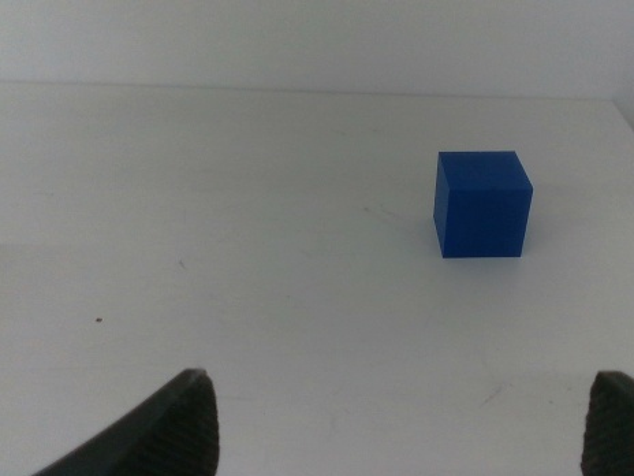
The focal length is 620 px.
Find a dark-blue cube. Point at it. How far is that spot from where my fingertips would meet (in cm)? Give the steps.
Where the fingertips would meet: pixel (400, 416), depth ≈ 11.9 cm
Dark-blue cube: pixel (483, 203), depth ≈ 37.5 cm
Forward = object depth - fingertip depth = 37.5 - 11.9 = 25.6 cm
Right of the fingertips ≈ 6.6 cm
Down from the fingertips ≈ -6.0 cm
Straight-line distance = √(forward² + right² + down²) = √(25.6² + 6.6² + (-6.0)²) = 27.1 cm
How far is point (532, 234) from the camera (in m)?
0.42
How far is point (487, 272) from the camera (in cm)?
38.8
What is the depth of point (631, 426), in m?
0.10
